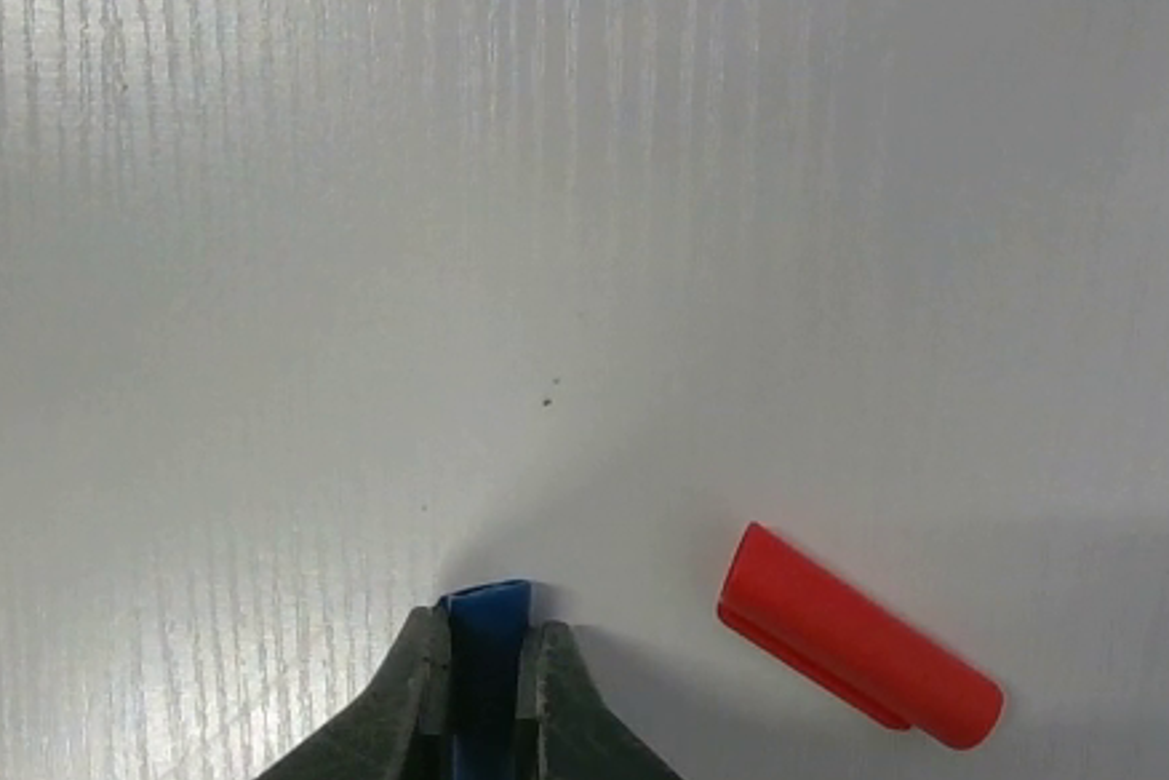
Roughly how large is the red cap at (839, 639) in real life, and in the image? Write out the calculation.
Actual span ≈ 4.2 cm
Opposite edges: (731, 567), (984, 736)
Span in the image = √((984 − 731)² + (736 − 567)²) = 304 px
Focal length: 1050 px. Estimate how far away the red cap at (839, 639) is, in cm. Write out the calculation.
Depth = focal length × actual span / span in the image = 1050 × 4.2 / 304 = 14.5 cm
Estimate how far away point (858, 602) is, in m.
0.141
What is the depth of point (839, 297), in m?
0.138
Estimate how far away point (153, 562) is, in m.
0.156
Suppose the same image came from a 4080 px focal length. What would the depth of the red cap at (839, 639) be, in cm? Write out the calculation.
Depth = focal length × actual span / span in the image = 4080 × 4.2 / 304 = 56.4 cm
